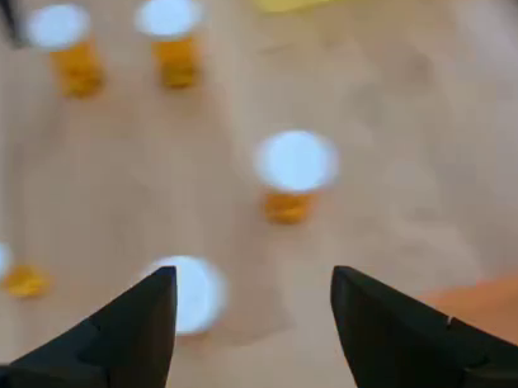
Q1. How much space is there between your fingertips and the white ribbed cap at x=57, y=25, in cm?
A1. 30.0

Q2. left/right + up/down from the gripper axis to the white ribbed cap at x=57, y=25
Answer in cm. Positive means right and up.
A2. (-13.4, 7.9)

